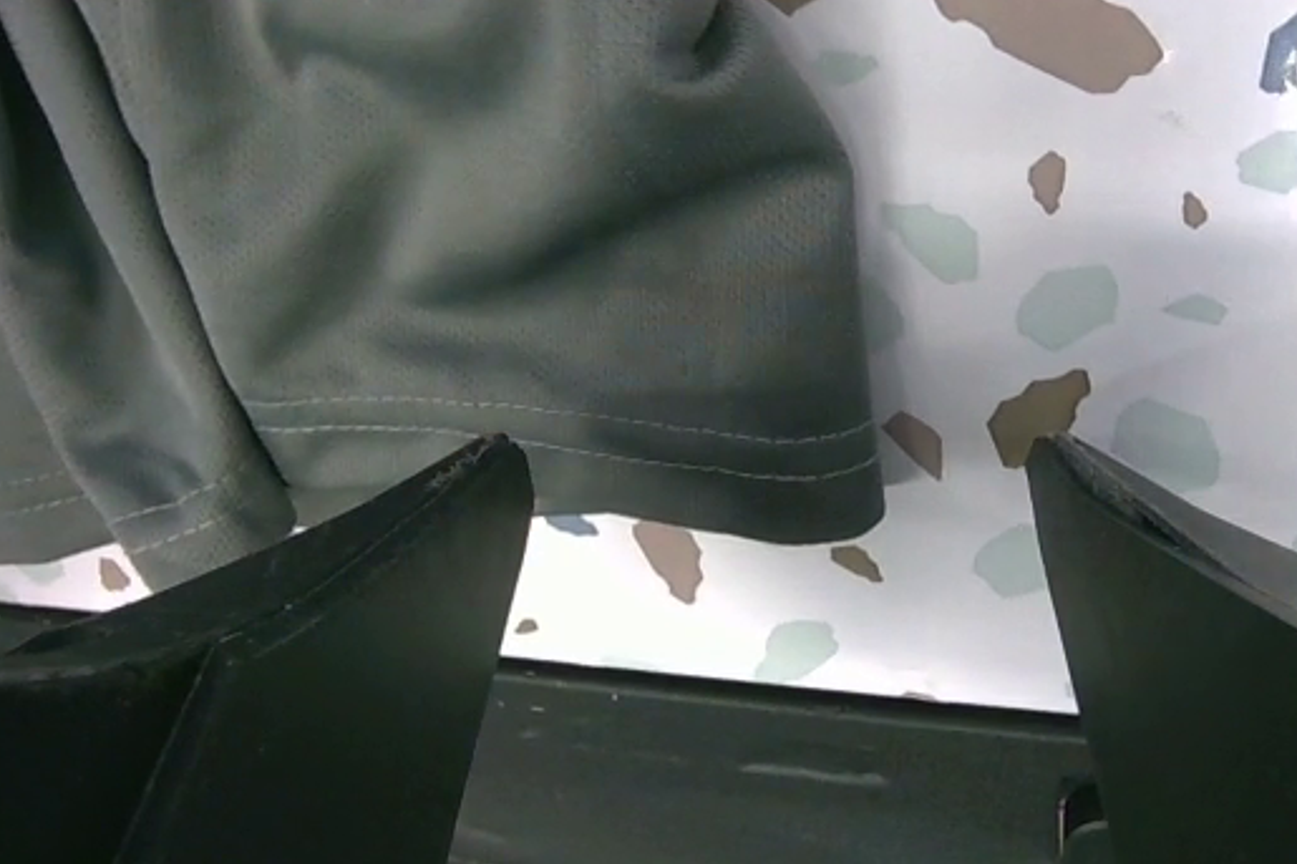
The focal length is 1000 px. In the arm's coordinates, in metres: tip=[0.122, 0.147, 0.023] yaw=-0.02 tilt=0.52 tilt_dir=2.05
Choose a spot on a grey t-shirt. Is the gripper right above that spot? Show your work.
Grey t-shirt: pixel (389, 137)
Going straight down, the gripper lands at: (791, 433)
Offset right in the picture: about -0.067 m
Offset up in the picture: about 0.043 m
Picture right, in the arm's axes = (cos(yaw), sin(yaw)) = (cos(-0.02), sin(-0.02)) = (1.000, -0.020)
Picture up, in the arm's axes = (-sin(yaw), cos(yaw)) = (0.020, 1.000)
Move = offset right * picture right + offset up * picture up = -0.067 * (1.000, -0.020) + 0.043 * (0.020, 1.000) = (-0.066, 0.044) m
Goal = tip + move = (0.122, 0.147) + (-0.066, 0.044) = (0.056, 0.191) m
Distance to move = sqrt((-0.066)^2 + 0.044^2) = 0.079 m
Lined up (within 0.02 m)? 0.079 >= 0.02, so no
